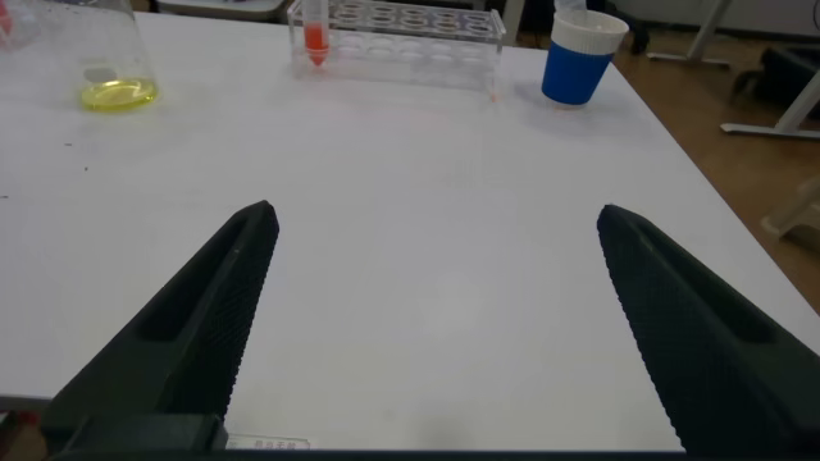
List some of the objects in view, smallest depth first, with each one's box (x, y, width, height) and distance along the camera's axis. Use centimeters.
blue paper cup: [542, 10, 87, 95], 42.9 cm
tube with red liquid: [302, 0, 27, 67], 45.1 cm
clear test tube rack: [288, 0, 218, 100], 50.6 cm
white chair: [761, 177, 59, 74], 141.1 cm

